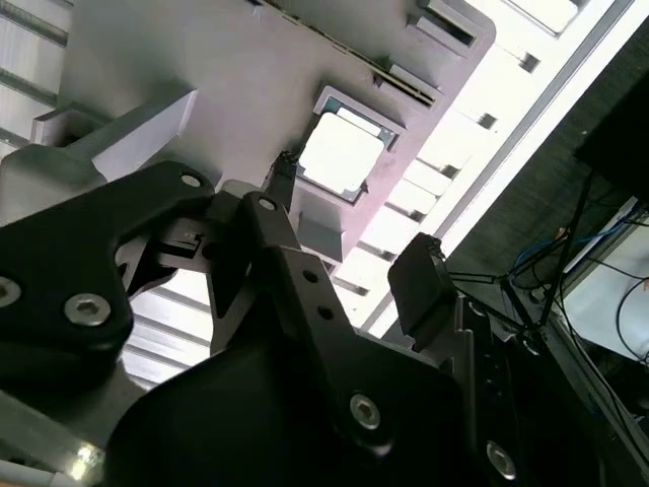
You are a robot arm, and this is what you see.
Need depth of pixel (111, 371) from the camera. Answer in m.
0.064 m
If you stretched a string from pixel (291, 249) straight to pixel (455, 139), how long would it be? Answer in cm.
20.9 cm
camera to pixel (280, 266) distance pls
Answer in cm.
8.7 cm
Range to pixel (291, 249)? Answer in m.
0.094 m
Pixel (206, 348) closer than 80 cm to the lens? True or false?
true
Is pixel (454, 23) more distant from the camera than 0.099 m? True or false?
true
